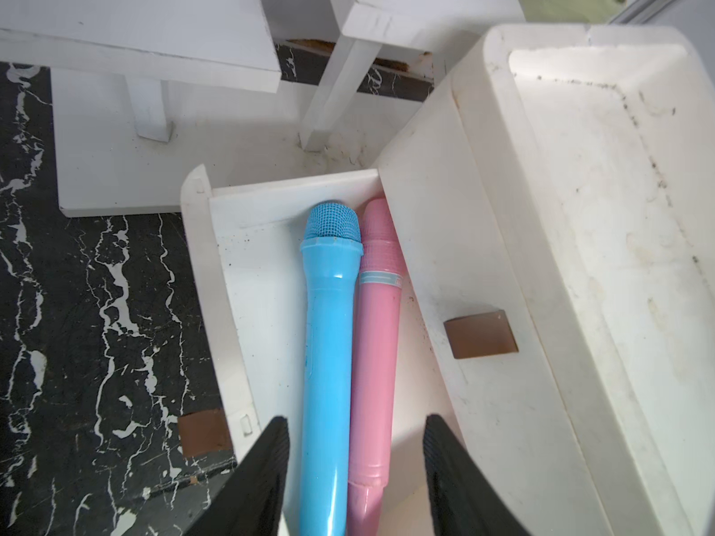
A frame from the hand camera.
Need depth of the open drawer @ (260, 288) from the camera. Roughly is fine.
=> About 23 centimeters
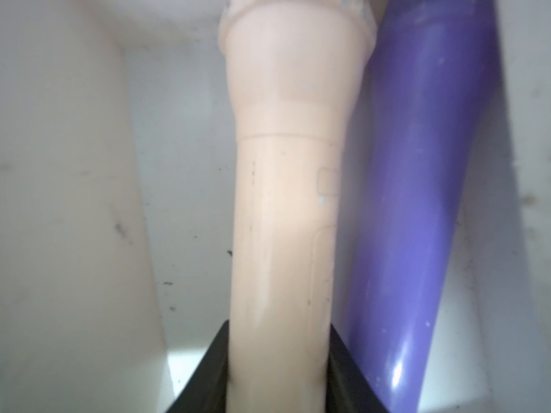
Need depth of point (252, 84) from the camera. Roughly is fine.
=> About 6 centimeters
